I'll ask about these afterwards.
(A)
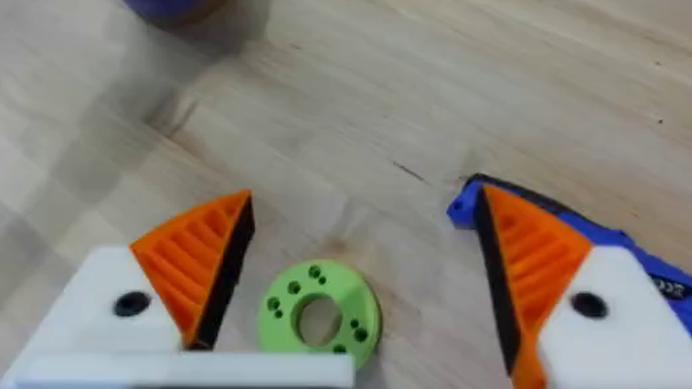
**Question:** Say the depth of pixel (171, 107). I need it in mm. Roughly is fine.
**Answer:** 469

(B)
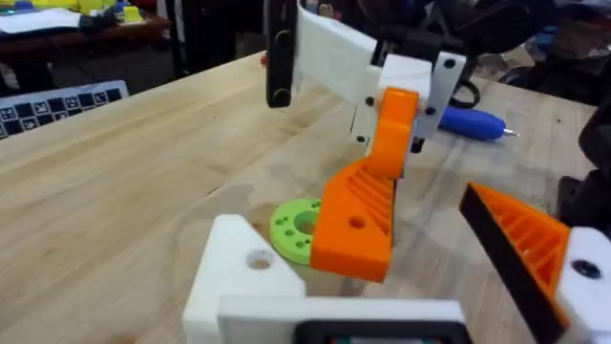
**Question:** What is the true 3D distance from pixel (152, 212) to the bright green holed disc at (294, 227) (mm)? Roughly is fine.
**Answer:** 169

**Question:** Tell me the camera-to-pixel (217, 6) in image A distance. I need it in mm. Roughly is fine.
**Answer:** 501

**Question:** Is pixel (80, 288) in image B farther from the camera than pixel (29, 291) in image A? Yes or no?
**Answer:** No.

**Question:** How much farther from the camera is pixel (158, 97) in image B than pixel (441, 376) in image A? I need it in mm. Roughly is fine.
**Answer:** 299

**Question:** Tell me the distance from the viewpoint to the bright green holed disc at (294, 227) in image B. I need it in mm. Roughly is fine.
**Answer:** 372

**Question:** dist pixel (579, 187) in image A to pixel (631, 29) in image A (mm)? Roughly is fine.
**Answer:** 160

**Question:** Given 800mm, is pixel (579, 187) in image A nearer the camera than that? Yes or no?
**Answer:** Yes.

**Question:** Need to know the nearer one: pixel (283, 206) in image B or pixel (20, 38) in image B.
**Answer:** pixel (283, 206) in image B

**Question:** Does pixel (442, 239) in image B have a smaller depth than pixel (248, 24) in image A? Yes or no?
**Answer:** Yes.

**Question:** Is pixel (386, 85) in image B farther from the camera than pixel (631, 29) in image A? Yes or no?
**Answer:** No.

